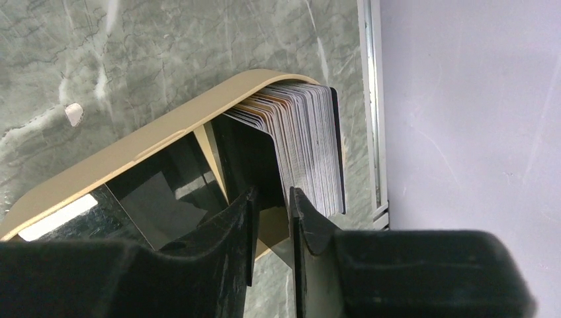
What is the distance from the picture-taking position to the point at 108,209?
158 mm

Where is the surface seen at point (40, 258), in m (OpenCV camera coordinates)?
(-0.029, 0.012, 0.034)

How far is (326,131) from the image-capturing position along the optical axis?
0.539 ft

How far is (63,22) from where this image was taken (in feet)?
0.418

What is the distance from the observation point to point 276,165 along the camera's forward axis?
0.149 metres

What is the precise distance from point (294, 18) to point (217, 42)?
0.055 meters

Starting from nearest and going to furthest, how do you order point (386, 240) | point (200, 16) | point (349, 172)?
point (386, 240) → point (200, 16) → point (349, 172)

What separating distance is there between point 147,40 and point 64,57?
0.038m

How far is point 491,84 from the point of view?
21.8cm

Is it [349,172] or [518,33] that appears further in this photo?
[349,172]

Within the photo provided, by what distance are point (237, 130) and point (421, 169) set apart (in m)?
0.238

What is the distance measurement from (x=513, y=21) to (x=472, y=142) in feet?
0.331

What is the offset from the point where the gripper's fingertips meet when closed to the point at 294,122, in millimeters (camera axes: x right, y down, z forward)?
(10, -36, -2)

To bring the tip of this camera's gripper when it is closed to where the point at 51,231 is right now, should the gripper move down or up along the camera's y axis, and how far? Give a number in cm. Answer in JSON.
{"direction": "down", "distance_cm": 2.0}

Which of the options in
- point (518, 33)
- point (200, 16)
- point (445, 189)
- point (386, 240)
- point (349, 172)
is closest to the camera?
point (386, 240)

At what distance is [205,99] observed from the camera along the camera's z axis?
0.515ft

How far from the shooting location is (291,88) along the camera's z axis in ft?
0.517

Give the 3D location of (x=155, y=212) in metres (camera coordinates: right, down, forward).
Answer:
(-0.078, 0.033, 0.171)

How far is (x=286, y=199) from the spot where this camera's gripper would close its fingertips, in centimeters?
0.9

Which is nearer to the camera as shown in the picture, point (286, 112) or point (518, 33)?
point (286, 112)

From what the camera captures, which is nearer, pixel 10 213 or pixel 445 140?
pixel 10 213

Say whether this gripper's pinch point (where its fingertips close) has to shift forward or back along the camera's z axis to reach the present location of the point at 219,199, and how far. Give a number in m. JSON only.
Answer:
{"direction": "forward", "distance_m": 0.040}

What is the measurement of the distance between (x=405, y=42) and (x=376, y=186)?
158 mm

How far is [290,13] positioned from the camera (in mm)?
184

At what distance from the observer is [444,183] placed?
0.982 feet

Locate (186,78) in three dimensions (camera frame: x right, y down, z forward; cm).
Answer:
(-5.7, -4.5, 16.4)

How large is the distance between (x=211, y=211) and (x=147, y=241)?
0.041m
